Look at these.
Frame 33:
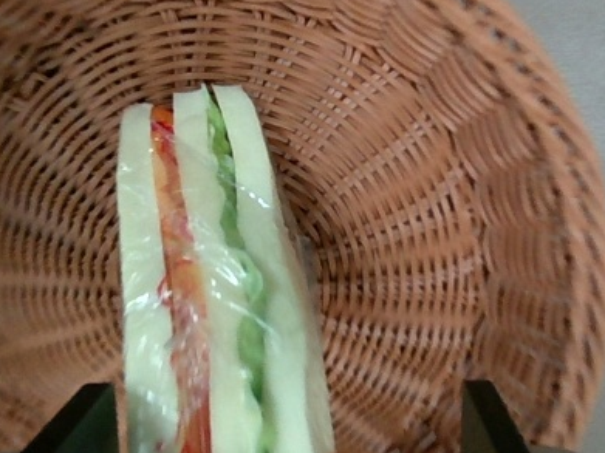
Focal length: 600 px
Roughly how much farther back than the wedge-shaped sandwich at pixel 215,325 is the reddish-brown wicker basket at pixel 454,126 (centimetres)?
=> about 5.1 cm
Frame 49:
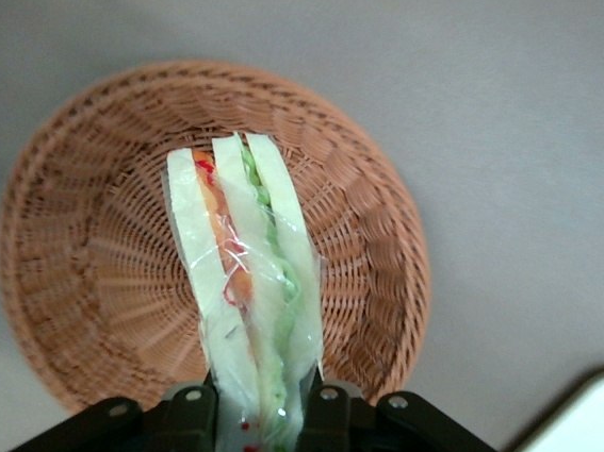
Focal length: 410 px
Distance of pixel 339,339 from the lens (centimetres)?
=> about 31.8 cm
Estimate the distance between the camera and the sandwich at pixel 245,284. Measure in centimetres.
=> about 12.5 cm
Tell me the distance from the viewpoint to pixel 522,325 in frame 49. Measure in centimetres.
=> about 31.4 cm
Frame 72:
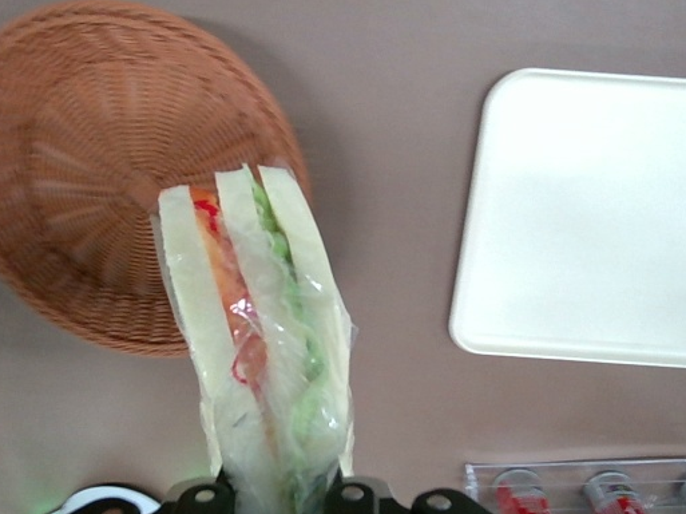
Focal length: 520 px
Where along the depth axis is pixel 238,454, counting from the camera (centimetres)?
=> about 11.8 cm
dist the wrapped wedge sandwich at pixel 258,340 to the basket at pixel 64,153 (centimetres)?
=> about 41.1 cm
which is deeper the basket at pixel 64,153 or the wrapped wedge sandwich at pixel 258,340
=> the basket
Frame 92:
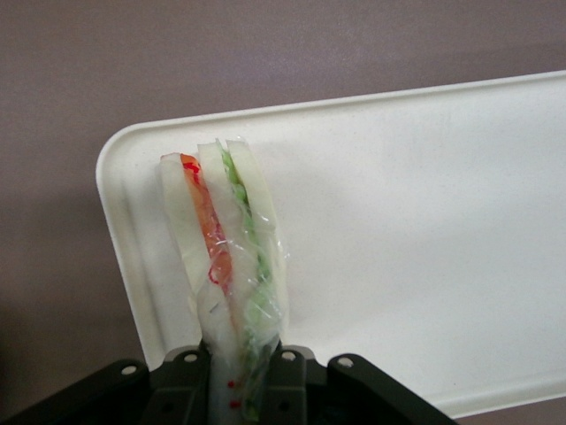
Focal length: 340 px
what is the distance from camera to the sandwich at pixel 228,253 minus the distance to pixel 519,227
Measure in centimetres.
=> about -12.1 cm
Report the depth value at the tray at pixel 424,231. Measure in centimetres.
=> about 25.2 cm
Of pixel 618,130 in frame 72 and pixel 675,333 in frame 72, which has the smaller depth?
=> pixel 618,130 in frame 72
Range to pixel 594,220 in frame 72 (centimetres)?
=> about 46.1 cm
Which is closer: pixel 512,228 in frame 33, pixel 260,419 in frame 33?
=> pixel 260,419 in frame 33
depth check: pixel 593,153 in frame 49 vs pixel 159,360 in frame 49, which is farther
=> pixel 159,360 in frame 49
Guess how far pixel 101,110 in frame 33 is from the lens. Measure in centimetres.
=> about 24.1 cm
